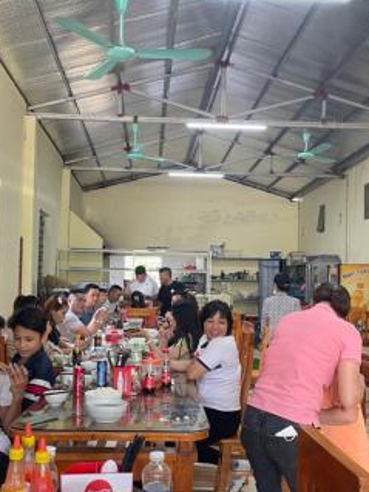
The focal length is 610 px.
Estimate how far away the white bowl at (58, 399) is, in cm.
270.1
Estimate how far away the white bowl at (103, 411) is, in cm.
243.9
